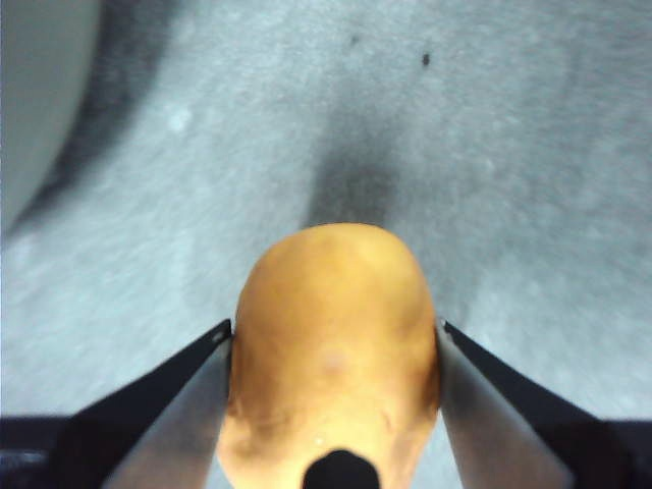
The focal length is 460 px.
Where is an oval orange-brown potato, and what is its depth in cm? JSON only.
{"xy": [336, 372], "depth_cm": 9.7}
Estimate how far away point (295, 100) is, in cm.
16.0
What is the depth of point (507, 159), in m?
0.16
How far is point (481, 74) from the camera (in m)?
0.15
